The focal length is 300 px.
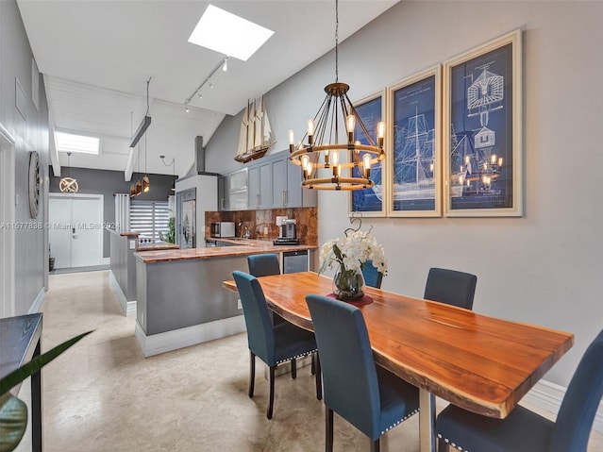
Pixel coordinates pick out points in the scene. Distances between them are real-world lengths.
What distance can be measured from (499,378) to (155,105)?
6.82 metres

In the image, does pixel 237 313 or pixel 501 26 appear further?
pixel 237 313

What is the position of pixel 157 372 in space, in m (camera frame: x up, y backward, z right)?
(-1.30, -2.61, -1.28)

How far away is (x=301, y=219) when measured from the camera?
4.59 meters

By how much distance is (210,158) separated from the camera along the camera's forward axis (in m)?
7.36

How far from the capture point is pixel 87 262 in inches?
344

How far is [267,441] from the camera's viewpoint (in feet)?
5.89

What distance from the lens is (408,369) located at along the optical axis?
1.13m

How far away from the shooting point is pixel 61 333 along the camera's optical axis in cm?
348

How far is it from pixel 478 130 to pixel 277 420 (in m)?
2.69

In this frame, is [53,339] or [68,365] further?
[53,339]

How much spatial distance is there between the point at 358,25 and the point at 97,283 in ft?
21.8

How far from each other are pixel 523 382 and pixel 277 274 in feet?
7.31

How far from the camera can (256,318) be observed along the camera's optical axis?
6.56 ft

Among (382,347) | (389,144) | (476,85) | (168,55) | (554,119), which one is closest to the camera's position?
(382,347)

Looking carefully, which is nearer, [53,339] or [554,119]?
[554,119]

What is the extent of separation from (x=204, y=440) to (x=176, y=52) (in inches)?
165

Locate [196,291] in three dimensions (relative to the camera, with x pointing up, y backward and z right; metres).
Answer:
(-0.71, -3.23, -1.14)

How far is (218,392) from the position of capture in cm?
230

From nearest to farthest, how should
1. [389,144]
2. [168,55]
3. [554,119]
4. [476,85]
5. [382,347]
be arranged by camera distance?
[382,347], [554,119], [476,85], [389,144], [168,55]

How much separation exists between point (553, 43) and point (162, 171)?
9.63 m

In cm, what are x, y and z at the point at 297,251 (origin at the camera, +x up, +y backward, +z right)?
(-36, -413, -5)

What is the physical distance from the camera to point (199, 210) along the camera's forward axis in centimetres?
635
